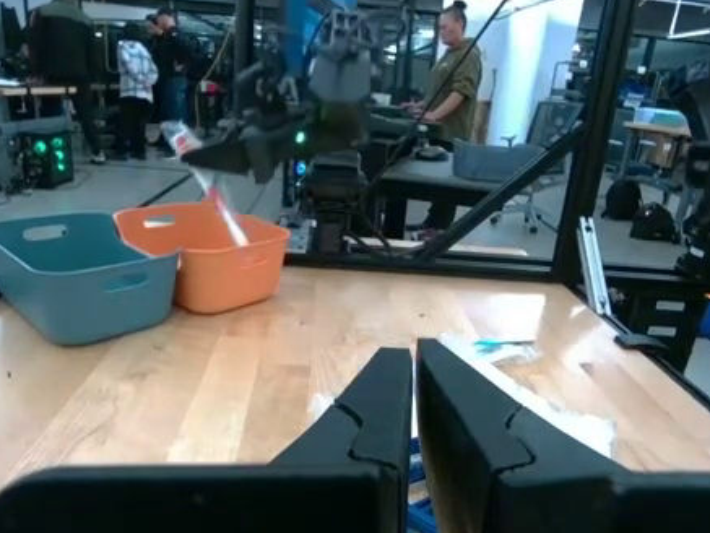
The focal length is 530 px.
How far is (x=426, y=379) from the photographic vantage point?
89 millimetres

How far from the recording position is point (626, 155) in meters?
3.822

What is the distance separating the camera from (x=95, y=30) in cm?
385.2

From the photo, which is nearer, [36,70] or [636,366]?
[636,366]

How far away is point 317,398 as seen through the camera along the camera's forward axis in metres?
0.449

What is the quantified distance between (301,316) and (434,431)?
527 millimetres

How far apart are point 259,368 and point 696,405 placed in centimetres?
41.0

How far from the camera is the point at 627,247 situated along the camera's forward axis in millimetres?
3361

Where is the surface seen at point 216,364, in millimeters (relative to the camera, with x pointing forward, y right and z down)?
(488, -128, 91)

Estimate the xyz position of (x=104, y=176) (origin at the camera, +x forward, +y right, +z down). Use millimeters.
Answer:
(4185, -1988, -717)

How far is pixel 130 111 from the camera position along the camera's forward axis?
4.074m

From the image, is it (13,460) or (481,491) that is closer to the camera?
(481,491)

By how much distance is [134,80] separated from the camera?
397.3 cm

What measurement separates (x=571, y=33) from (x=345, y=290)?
144.52 inches

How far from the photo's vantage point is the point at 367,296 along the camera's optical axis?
0.681 metres

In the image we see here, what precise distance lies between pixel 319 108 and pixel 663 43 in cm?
437.0

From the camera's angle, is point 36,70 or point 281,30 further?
point 36,70

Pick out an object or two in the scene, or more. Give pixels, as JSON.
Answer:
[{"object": "packet dangling", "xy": [215, 195]}]
